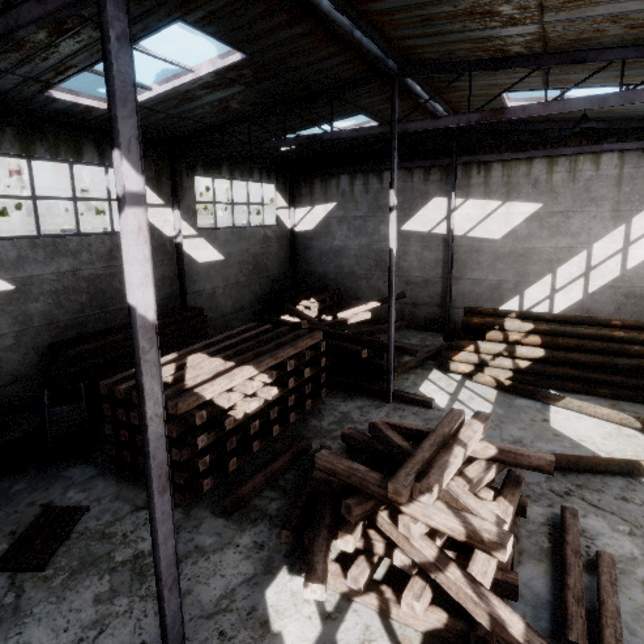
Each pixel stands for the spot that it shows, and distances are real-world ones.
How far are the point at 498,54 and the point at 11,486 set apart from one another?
44.2 feet

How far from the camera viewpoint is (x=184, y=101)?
10.4 m

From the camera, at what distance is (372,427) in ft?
23.9

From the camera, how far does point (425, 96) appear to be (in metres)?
12.3

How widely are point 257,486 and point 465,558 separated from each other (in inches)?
152

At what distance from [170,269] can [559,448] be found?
12.6 m

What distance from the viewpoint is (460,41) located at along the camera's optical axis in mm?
8155

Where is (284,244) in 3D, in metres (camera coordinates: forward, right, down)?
(20.89, -1.95, -3.95)

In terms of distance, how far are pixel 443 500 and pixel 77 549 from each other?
5.79 meters

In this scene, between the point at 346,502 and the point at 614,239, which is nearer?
the point at 346,502

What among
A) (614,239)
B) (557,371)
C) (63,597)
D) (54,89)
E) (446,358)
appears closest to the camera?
(63,597)

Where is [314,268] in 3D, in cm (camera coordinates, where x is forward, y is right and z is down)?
(2125, -44, -279)

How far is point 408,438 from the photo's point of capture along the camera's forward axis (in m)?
7.36

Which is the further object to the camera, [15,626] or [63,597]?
[63,597]

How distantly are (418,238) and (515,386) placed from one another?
825cm

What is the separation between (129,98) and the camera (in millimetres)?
3743

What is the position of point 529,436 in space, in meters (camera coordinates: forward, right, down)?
(10.27, 4.85, 2.66)

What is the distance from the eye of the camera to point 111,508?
7723mm

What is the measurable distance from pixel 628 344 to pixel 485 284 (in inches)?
241

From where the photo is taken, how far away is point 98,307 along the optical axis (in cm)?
1226

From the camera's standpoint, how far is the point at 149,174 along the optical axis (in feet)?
43.5

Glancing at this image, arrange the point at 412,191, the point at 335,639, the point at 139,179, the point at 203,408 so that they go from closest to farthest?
the point at 139,179 → the point at 335,639 → the point at 203,408 → the point at 412,191

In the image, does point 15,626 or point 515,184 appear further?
point 515,184
